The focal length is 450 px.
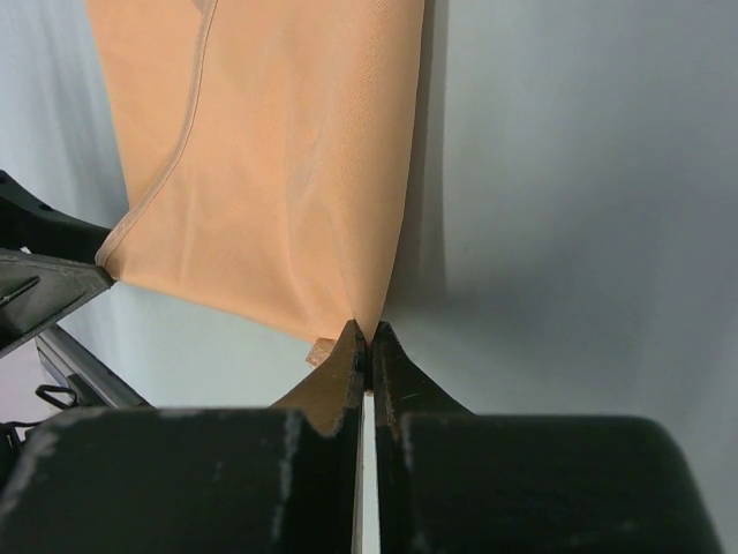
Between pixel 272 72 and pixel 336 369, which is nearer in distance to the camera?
pixel 336 369

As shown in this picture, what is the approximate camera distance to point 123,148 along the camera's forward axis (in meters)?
0.26

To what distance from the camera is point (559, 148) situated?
10.4 centimetres

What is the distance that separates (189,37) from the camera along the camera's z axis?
0.20m

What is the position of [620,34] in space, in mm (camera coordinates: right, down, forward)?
(50, -50, 91)

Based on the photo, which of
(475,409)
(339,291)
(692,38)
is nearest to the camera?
(692,38)

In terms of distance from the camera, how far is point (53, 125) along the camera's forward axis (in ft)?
1.24

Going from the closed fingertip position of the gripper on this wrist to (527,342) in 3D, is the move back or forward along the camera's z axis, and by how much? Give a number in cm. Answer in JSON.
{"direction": "back", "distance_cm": 2.8}

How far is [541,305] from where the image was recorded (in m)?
0.12

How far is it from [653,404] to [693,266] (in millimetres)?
34

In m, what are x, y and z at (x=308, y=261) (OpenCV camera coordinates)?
(-0.024, -0.007, 0.166)

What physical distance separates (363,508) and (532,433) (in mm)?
74

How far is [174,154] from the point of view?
0.22m

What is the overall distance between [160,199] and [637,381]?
8.98 inches

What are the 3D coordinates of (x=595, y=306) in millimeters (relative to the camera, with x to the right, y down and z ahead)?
(53, 6, 107)

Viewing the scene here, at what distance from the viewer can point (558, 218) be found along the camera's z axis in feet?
0.35

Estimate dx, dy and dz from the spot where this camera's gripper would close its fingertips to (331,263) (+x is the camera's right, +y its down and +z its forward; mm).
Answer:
(-14, -23, 7)

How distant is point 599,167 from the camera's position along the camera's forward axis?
99 millimetres

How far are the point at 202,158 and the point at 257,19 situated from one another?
0.07m

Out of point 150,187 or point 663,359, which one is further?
point 150,187

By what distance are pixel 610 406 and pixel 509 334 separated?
1.19 inches

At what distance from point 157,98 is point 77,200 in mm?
208

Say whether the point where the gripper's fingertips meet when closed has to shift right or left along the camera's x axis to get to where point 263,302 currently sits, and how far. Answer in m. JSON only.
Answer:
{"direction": "left", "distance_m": 0.047}

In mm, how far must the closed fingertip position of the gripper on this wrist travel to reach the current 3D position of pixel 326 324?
25

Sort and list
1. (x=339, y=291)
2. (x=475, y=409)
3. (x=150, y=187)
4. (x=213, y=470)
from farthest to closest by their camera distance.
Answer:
1. (x=150, y=187)
2. (x=339, y=291)
3. (x=475, y=409)
4. (x=213, y=470)

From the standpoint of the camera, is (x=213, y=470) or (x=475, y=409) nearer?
(x=213, y=470)

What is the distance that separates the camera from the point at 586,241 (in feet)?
0.34
